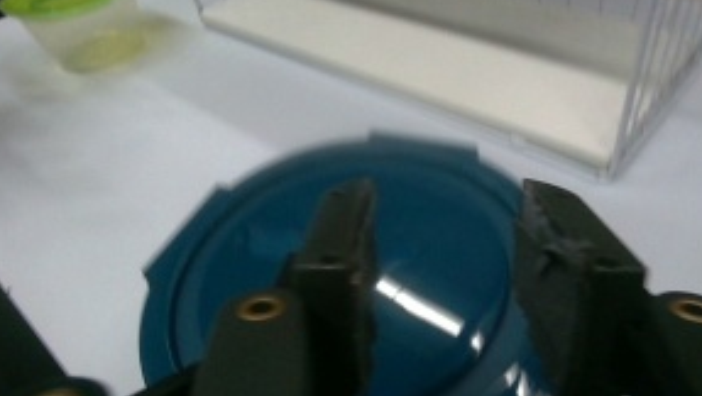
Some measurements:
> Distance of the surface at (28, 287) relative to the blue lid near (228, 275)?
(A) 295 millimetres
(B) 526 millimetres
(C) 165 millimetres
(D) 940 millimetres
(C) 165 millimetres
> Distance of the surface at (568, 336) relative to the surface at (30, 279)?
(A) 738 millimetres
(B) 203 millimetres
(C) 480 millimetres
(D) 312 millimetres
(D) 312 millimetres
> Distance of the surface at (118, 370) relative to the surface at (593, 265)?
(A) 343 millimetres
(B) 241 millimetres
(B) 241 millimetres
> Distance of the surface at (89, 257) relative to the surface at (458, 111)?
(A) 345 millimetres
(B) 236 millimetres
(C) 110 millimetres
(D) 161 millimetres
(B) 236 millimetres
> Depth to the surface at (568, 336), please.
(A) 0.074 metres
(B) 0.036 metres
(A) 0.074 metres
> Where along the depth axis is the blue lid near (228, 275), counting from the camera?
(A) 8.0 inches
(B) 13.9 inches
(A) 8.0 inches
